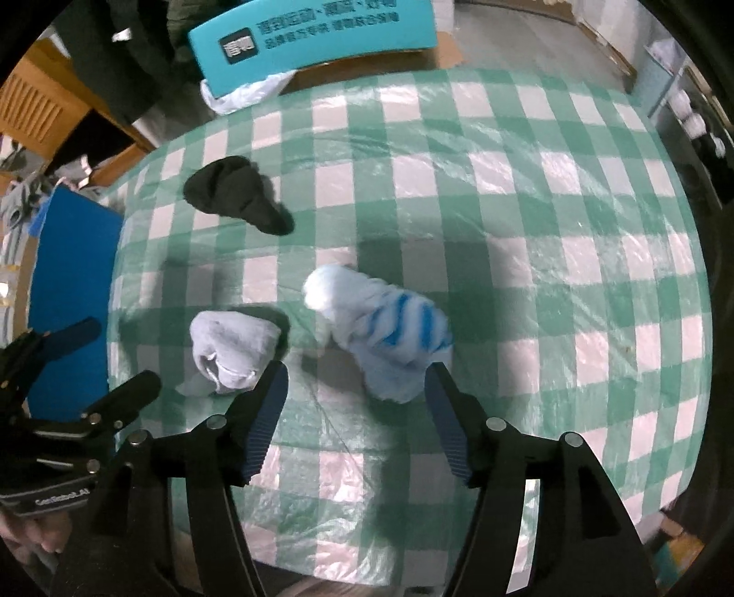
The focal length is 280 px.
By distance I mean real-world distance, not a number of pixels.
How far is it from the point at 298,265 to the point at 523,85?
0.251 meters

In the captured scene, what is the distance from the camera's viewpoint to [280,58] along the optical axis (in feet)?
0.940

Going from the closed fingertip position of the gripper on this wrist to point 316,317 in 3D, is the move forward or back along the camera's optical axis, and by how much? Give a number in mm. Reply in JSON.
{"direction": "forward", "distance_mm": 63}

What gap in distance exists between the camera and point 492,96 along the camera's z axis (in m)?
0.171

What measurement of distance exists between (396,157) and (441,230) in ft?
0.217

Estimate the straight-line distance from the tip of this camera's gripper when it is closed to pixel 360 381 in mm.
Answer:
51

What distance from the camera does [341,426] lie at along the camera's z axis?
0.563 feet

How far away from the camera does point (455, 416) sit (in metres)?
0.079

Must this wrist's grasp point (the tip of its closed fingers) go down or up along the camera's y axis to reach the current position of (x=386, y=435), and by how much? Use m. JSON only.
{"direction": "down", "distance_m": 0.051}

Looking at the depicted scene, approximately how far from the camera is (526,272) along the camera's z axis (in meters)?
0.165

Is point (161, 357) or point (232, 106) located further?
point (232, 106)

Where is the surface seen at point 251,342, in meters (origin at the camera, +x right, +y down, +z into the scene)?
(-0.062, 0.027, 0.159)

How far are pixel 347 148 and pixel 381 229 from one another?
7.5 cm

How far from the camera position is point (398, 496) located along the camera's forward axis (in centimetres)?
14.7

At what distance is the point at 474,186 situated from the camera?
18.0cm

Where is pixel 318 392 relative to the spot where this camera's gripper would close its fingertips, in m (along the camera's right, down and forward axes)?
(-0.026, 0.027, 0.051)

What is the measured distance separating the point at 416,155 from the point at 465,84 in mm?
86

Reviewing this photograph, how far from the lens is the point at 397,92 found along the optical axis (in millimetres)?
189

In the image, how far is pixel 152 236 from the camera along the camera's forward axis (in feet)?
0.745

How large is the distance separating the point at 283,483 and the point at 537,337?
20.1 cm

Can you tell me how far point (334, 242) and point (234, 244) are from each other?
8.5 centimetres

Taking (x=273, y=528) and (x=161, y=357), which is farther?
(x=161, y=357)

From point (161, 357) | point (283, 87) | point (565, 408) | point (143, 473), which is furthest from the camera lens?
point (283, 87)

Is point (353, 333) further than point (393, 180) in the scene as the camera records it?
No

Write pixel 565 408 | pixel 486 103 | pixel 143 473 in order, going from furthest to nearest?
pixel 486 103
pixel 565 408
pixel 143 473

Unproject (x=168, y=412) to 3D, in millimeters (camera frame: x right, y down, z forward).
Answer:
(-164, 101, 194)

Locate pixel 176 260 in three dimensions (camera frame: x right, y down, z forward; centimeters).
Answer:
(-16.3, -3.3, 22.0)
